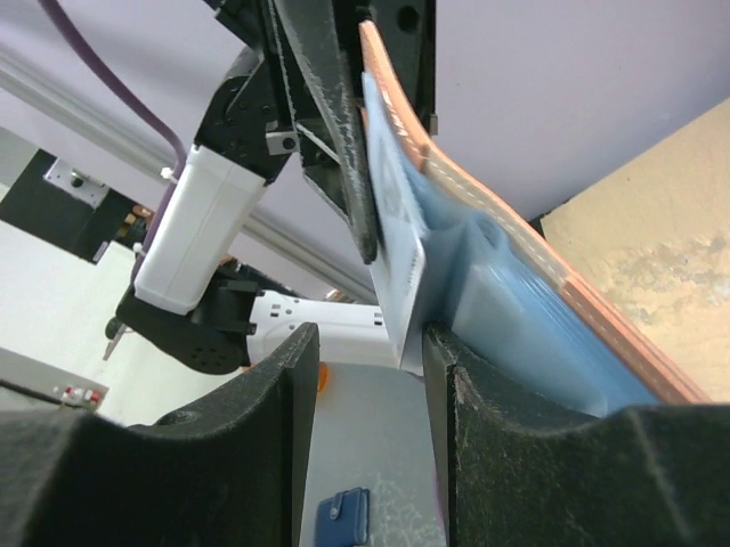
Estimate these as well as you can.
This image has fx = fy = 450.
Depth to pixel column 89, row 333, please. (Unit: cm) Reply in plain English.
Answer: 242.6 centimeters from the camera.
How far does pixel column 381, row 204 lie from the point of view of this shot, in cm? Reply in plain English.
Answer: That's 14.0 centimeters.
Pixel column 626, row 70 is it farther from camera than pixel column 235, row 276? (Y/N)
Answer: Y
